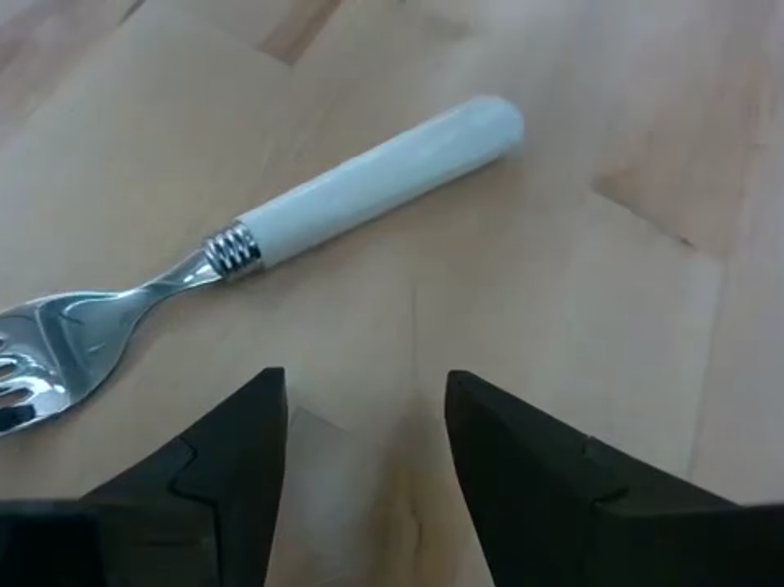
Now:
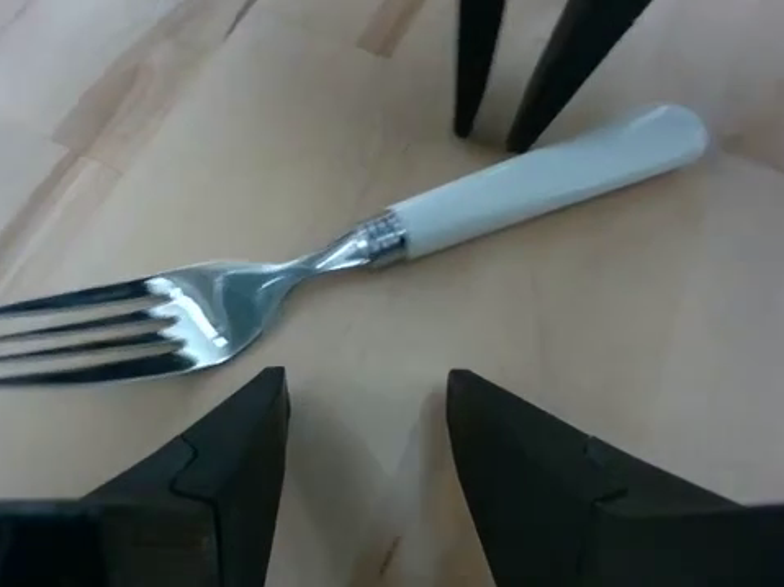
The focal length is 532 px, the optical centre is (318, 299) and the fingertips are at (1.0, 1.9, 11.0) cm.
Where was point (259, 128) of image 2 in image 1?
[142, 126]
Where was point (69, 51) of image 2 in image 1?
out of view
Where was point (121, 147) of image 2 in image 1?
out of view
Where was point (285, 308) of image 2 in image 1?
[138, 337]
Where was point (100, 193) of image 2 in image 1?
out of view
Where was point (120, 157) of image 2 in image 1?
out of view
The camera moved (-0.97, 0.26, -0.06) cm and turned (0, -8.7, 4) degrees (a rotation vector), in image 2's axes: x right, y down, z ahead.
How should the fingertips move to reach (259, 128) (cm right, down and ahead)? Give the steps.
Match in image 1: (142, 126)
Lens distortion: small
Without the rotation = (142, 126) rotated by (0, 8.7, -4) degrees = (217, 142)
Parallax in x = 217 - 259 = -42 px
Pixels from centre = 217 - 318 = -101 px
Depth = (focal length · move right - pixels from centre · move ahead) / parallax = (532 · (-0.97) - (-101) · (-0.06)) / (-42) = (-516.04 - 6.06) / (-42) = -522.1 / (-42) = 12.4 cm
Right of the camera = (x - centre x) · depth / focal length = (259 - 318) · 12.4 / 532 = -1.4 cm
Down from the camera = (y - centre y) · depth / focal length = (128 - 299) · 12.4 / 532 = -4.0 cm
Offset = (right, down, depth) - fingertips = (-1.4, -4.0, 12.4) - (1.0, 1.9, 11.0) = (-2.4, -5.9, 1.4) cm
If I closed now, would that point be between the fingertips? no
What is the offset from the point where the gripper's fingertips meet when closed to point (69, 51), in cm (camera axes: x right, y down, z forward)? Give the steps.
Match in image 1: out of view, so can't triangulate
Depth ≈ 14.1 cm
Right of the camera = (x - centre x) · depth / focal length = (69 - 318) · 14.1 / 532 = -6.6 cm
Down from the camera = (y - centre y) · depth / focal length = (51 - 299) · 14.1 / 532 = -6.6 cm
Offset = (right, down, depth) - fingertips = (-6.6, -6.6, 14.1) - (1.0, 1.9, 11.0) = (-7.6, -8.5, 3.1) cm
If I closed now, would that point be between the fingertips? no
